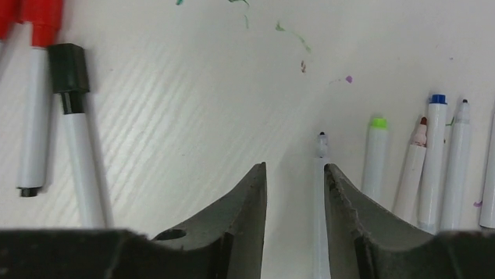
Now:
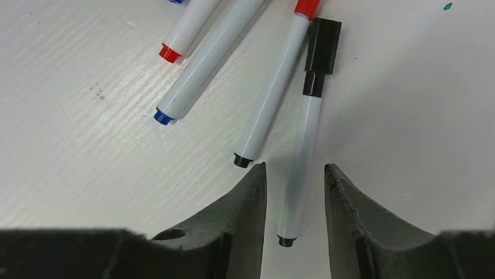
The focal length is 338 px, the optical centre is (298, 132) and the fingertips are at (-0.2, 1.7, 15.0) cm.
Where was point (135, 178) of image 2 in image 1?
out of view
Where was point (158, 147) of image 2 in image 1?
out of view
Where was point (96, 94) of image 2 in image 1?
out of view
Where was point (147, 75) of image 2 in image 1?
out of view
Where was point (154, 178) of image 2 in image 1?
out of view
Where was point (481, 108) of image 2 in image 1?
[243, 77]
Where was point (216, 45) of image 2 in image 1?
out of view
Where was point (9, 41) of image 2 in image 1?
out of view
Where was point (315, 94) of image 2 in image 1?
[75, 111]
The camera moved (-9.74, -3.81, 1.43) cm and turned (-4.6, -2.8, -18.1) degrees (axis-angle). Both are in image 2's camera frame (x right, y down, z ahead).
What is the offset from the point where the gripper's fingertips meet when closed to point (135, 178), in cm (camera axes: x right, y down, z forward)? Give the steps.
In image 1: out of view, so can't triangulate
Depth by eye ~ 15.6 cm
Right of the camera = (x - centre x) * depth / focal length = (135 - 298) * 15.6 / 338 = -7.5 cm
Down from the camera = (y - centre y) * depth / focal length = (178 - 132) * 15.6 / 338 = 2.1 cm
Offset = (right, down, depth) - fingertips = (-7.5, 2.1, 15.6) - (-0.2, 1.7, 15.0) = (-7.3, 0.4, 0.6) cm
Between the fingers? no
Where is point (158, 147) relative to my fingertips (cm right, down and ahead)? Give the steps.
In image 1: out of view, so can't triangulate
Depth by eye ~ 15.5 cm
Right of the camera = (x - centre x) * depth / focal length = (158 - 298) * 15.5 / 338 = -6.4 cm
Down from the camera = (y - centre y) * depth / focal length = (147 - 132) * 15.5 / 338 = 0.7 cm
Offset = (right, down, depth) - fingertips = (-6.4, 0.7, 15.5) - (-0.2, 1.7, 15.0) = (-6.2, -1.0, 0.5) cm
Between the fingers? no
